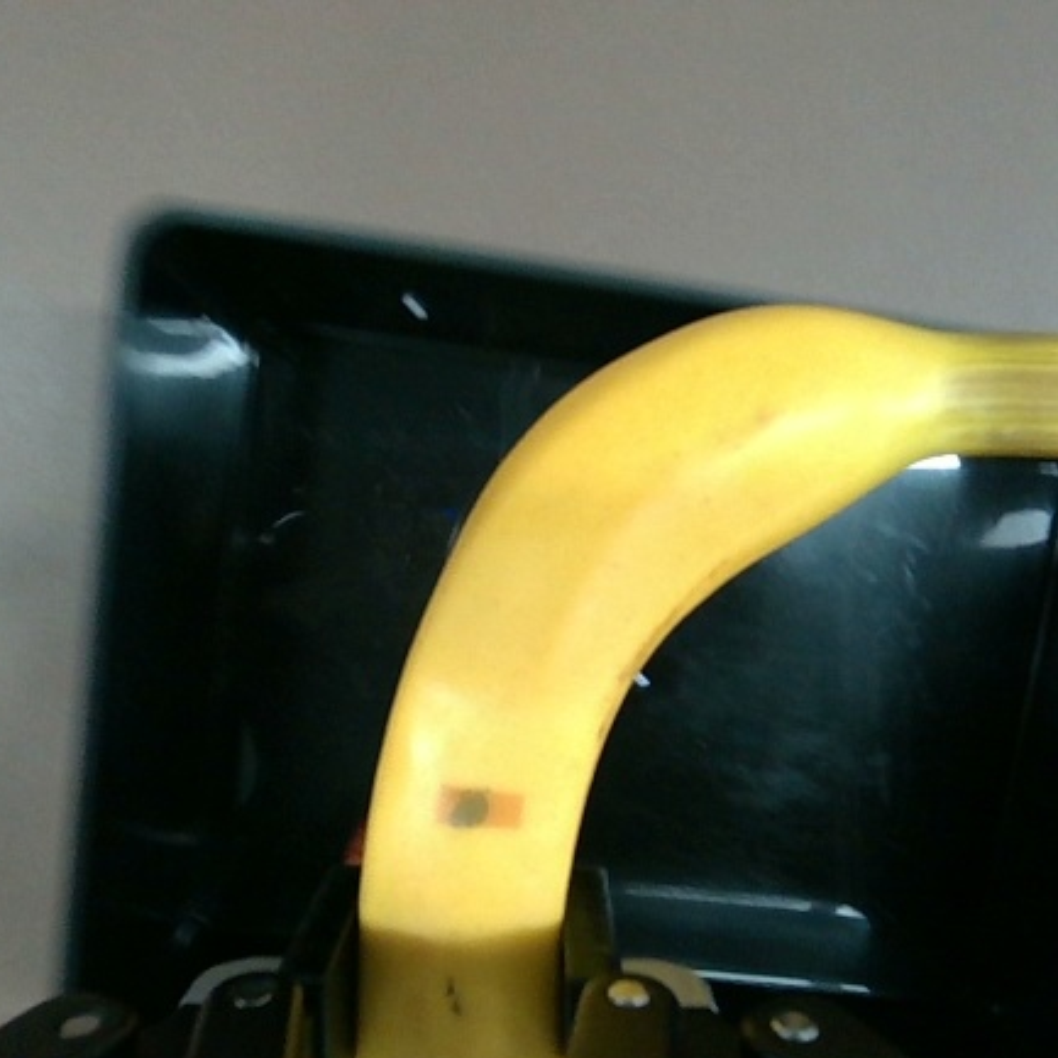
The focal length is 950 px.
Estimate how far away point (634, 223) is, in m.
0.328
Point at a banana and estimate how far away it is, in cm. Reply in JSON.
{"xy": [563, 634], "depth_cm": 13.1}
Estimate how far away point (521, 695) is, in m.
0.131
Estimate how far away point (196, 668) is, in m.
0.311
